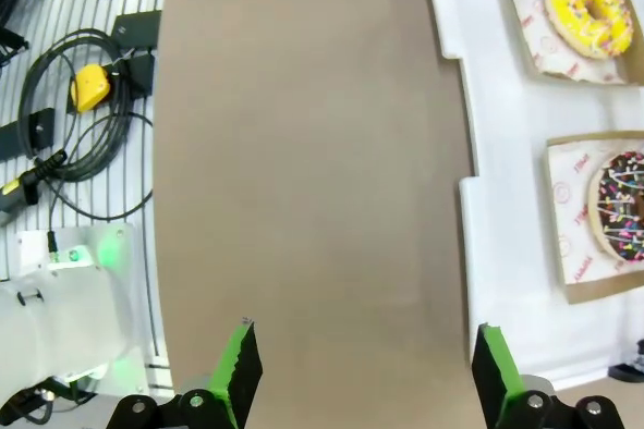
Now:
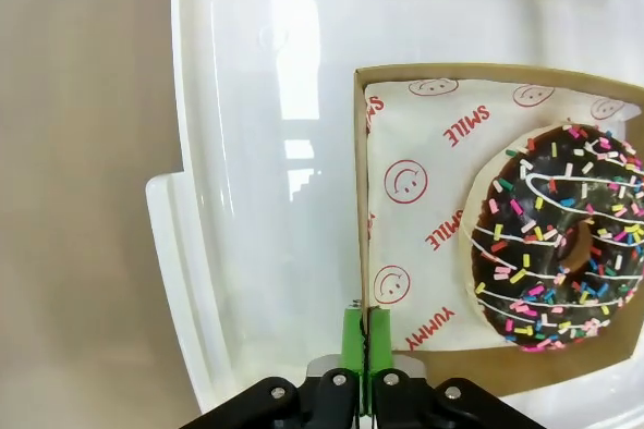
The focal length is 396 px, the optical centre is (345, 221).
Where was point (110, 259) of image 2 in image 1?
[408, 231]
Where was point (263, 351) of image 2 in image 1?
[503, 277]
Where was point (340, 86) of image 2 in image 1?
[535, 144]
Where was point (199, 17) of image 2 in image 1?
[475, 105]
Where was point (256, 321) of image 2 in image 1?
[501, 259]
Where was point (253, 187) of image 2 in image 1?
[502, 188]
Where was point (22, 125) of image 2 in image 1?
[344, 146]
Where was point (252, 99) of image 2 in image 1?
[500, 147]
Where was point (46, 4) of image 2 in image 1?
[360, 76]
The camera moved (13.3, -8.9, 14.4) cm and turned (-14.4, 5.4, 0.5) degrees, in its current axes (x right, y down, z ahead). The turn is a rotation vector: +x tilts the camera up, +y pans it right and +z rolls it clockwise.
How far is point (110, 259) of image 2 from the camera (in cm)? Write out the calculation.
Same point in image 1: (408, 231)
Lens distortion: too large to triangulate
Depth ≈ 16.5 cm
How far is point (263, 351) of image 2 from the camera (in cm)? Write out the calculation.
Same point in image 1: (503, 277)
Lens distortion: too large to triangulate
Depth ≈ 16.3 cm
